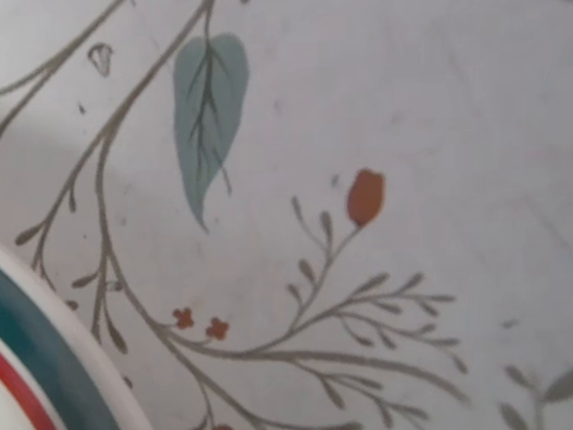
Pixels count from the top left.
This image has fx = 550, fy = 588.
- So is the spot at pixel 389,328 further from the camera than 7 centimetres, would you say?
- Yes.
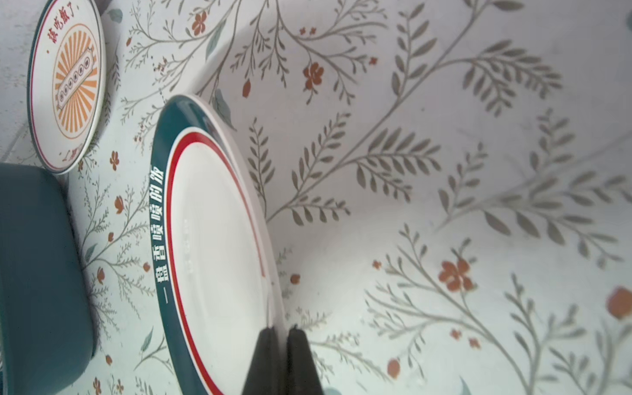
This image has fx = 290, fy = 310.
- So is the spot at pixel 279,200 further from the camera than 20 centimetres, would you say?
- No.
